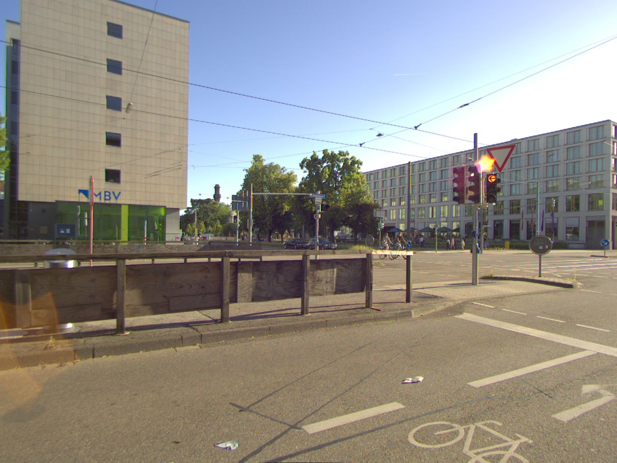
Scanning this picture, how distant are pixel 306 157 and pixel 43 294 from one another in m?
64.0

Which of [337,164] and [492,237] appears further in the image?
[492,237]

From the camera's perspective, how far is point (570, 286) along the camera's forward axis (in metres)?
11.2

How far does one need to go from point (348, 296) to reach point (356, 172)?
52.3m

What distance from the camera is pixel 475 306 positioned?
8.00 m

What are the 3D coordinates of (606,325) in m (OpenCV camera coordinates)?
(5.16, 1.56, 6.65)

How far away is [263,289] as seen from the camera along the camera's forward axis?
613 cm

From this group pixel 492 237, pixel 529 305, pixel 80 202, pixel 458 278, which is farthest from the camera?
pixel 492 237

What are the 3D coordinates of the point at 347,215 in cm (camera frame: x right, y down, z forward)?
(630, -254, 6200)

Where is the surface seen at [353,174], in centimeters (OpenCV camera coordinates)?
(756, -928, 6425)

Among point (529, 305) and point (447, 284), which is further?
point (447, 284)

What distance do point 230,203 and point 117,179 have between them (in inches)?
443

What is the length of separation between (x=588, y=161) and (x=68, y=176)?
85161 mm

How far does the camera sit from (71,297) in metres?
4.74

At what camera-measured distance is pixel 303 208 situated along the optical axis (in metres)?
71.5

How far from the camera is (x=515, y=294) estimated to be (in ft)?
31.5

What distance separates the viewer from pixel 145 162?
37.0 m

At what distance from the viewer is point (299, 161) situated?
6769 cm

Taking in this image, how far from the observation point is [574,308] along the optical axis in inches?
315

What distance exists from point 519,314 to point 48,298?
7793 mm

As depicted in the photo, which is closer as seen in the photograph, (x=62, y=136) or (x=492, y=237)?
(x=62, y=136)

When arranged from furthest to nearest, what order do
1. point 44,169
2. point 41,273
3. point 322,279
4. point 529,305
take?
point 44,169, point 529,305, point 322,279, point 41,273

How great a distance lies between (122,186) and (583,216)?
3140 inches
